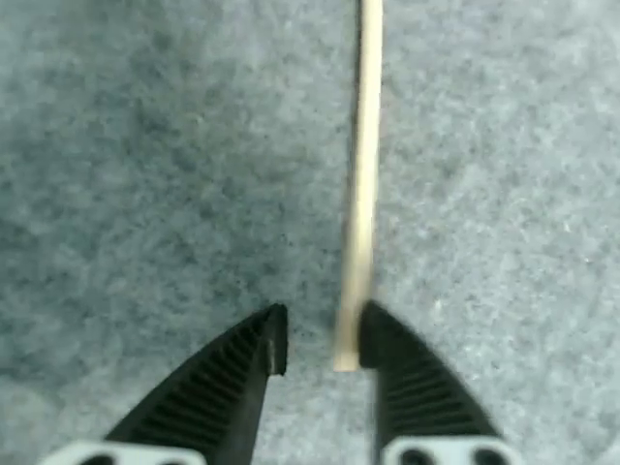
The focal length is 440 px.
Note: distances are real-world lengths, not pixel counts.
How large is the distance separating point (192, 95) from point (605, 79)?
0.127 meters

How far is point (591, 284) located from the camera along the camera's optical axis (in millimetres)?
134

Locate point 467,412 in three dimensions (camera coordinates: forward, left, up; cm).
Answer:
(8.6, -2.9, -3.5)

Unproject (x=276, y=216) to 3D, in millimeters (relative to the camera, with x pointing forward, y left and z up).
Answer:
(119, 12, 4)

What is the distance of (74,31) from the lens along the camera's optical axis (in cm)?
11.2

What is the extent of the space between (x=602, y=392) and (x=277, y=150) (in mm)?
121

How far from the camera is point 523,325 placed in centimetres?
12.9

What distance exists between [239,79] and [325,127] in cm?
2.7

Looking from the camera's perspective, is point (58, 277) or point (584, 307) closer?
point (58, 277)

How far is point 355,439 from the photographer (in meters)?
0.119

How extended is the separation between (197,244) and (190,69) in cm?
4.7

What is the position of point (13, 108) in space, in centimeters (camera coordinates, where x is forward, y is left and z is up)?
(10.8, 7.6, 3.1)

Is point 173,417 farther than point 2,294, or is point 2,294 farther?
point 2,294

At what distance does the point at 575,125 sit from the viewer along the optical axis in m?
0.136

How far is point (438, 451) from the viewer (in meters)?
0.073

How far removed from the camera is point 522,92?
133 millimetres

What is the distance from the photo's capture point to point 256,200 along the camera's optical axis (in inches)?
4.64

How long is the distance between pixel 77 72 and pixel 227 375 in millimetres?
85

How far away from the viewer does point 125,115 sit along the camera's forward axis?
113 mm

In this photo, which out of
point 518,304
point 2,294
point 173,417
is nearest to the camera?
point 173,417

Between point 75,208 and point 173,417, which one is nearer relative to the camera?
point 173,417

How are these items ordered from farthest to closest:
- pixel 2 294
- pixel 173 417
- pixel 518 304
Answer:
pixel 518 304, pixel 2 294, pixel 173 417

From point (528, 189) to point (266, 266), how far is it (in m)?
0.081
